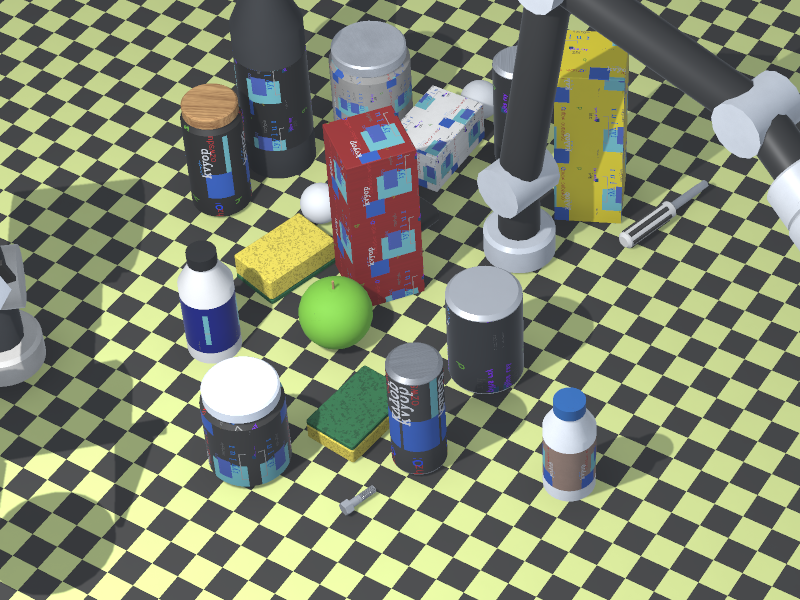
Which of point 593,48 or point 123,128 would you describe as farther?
point 123,128

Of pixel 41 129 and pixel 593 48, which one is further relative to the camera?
pixel 41 129

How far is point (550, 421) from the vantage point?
7.114 feet

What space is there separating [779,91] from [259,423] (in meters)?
0.558

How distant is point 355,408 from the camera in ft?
7.481

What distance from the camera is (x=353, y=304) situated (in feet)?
7.634

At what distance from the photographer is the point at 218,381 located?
7.229 ft

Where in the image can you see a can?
[416,407]

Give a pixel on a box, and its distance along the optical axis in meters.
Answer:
(443, 134), 2.509 meters

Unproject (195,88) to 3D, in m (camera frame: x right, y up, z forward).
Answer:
(-0.209, 0.216, 2.441)

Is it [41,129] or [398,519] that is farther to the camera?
[41,129]

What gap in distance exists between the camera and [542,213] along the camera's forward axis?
243.9cm

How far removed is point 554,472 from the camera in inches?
86.52

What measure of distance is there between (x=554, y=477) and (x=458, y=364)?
16.4cm

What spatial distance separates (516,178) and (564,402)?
28.9cm

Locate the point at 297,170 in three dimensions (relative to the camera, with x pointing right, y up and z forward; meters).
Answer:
(-0.109, 0.138, 2.544)

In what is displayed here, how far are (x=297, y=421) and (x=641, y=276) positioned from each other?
389mm

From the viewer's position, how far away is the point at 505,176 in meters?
2.345

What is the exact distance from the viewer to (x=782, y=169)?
6.884ft
